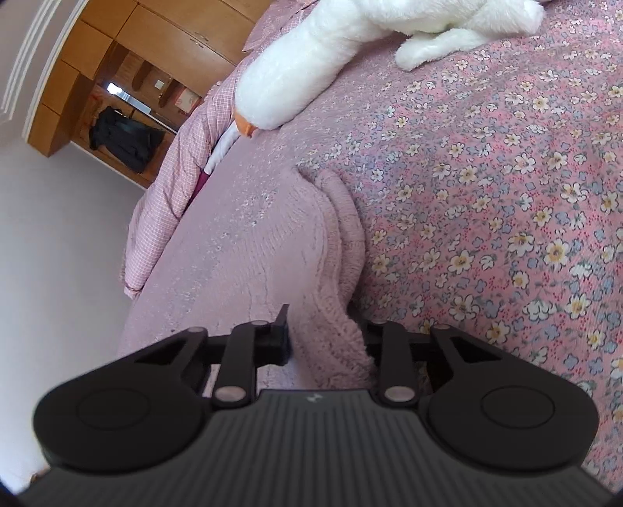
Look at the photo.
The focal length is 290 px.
> how far away is pixel [548, 354] from the camera in this shot
6.4 cm.
> Estimate the camera's range to pixel [136, 77].
214.0 cm.
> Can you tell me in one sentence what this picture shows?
A black two-fingered gripper is closed around part of a pink knitted fabric on a bed with a floral cover, with a white plush toy lying further back and wooden cabinets in the background.
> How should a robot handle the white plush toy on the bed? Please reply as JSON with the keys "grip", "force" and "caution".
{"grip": "close the fingers around the soft body", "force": "gentle, since it squashes easily", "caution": "keep the gripper clean so the white fabric isn't marked, and avoid pinching the bedding underneath"}
> How far is the white plush goose at [311, 66] from where the picture was taken?
32.4 cm.
> Depth of pixel [346, 57] from the viewer?
30.7 cm.
